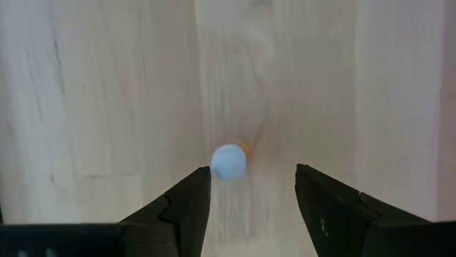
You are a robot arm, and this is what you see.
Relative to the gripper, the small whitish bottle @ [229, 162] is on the left.
